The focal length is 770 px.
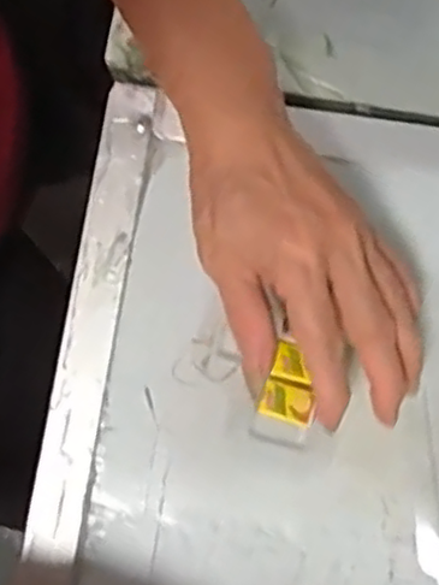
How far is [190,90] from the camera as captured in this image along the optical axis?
320 mm

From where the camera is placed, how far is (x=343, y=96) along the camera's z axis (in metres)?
0.394

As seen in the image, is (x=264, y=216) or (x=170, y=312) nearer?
(x=264, y=216)

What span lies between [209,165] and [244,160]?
16mm

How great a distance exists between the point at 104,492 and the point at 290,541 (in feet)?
0.295

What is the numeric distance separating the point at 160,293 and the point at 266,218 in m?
0.094

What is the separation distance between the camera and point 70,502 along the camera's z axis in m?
0.365

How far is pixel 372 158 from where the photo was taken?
1.278 feet

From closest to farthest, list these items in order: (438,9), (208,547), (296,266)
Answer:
(296,266) → (208,547) → (438,9)

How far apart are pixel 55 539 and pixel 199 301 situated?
0.413ft

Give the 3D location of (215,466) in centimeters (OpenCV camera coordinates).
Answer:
(-0.1, 8.2, 37.2)

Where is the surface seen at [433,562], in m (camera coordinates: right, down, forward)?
(0.101, 0.127, 0.366)

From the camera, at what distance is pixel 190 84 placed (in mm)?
319

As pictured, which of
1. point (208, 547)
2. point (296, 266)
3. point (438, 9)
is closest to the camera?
point (296, 266)

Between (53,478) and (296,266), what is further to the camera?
(53,478)

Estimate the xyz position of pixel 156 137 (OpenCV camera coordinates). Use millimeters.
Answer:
(-32, -80, 393)

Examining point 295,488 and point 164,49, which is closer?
point 164,49

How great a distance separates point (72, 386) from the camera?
0.375m

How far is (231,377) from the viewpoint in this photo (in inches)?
14.84

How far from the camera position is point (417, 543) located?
1.205 ft

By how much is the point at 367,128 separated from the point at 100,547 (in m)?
0.243

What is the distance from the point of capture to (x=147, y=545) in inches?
14.47

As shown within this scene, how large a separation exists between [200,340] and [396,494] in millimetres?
119
